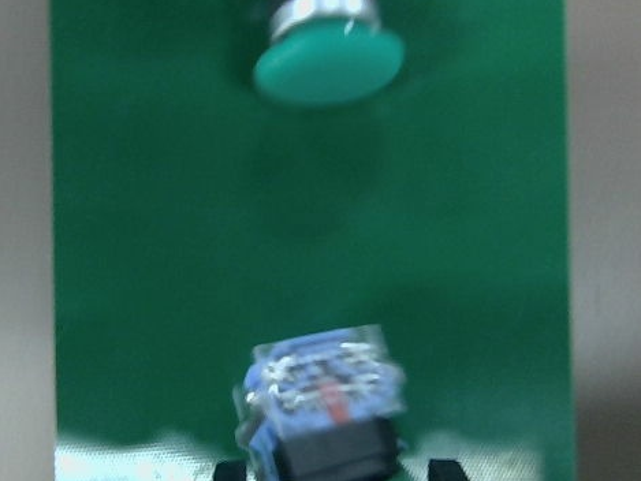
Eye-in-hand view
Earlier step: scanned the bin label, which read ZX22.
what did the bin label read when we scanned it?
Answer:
The bin label read ZX22.
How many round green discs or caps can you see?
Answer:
There is one round green disc, near the top.
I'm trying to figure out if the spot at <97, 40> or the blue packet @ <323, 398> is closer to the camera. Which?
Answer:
The blue packet @ <323, 398> is nearer the lens.
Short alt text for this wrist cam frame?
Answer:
Blurry view of items on a green surface
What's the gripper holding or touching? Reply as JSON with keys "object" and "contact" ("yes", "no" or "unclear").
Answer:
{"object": "blue and white item with a clear, shiny covering", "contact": "unclear"}
